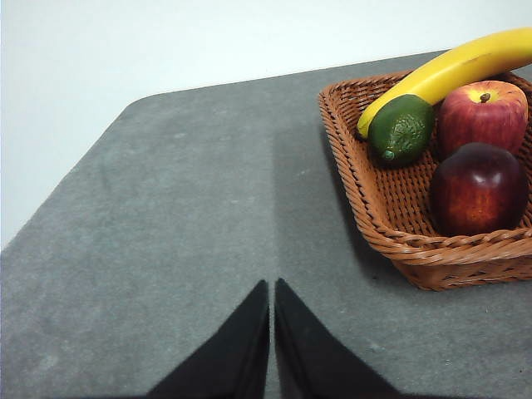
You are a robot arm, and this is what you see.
Which way do you tap the green fruit at (x=401, y=126), right or left in this view, to open the gap between it and the banana at (x=492, y=54)?
1: right
2: left
-> 2: left
Which direction, as seen by the camera, would carry the banana at (x=492, y=54) away from the green fruit at (x=401, y=126) rather than toward it: right or left?
1: left
2: right
-> 2: right
